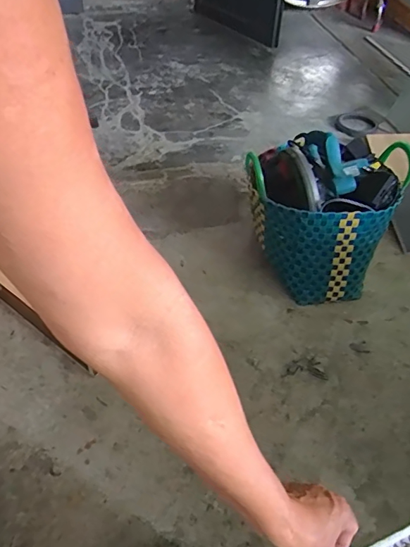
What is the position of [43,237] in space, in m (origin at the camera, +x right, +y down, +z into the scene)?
(-0.077, -0.017, 0.222)

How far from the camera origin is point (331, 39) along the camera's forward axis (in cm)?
212.0

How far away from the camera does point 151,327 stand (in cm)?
29.5

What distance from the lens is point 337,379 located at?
3.615 ft

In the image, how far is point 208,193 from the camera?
1.644m

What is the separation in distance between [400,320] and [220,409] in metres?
0.996

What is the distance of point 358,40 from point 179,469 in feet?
6.449

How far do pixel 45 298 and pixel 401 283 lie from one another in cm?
123.9

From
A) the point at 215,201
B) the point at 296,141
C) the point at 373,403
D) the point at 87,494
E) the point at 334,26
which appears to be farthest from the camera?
the point at 334,26

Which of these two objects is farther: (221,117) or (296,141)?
(221,117)

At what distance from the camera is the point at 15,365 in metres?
1.160

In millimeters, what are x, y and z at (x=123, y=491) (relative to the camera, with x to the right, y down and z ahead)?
(-169, 452, 962)

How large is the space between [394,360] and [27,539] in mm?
895

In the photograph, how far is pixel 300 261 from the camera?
122.4 cm

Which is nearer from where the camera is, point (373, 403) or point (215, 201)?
point (373, 403)

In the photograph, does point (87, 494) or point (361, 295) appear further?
point (361, 295)

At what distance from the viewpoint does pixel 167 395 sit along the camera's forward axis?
1.023 ft

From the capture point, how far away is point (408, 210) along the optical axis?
148.9 centimetres

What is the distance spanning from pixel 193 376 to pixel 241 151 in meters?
1.481

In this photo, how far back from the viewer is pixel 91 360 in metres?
0.301

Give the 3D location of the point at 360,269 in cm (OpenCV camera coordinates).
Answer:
(40.2, -1.1, 120.0)

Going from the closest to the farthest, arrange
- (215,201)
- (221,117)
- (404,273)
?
1. (404,273)
2. (215,201)
3. (221,117)

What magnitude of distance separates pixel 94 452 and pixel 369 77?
168.1 cm
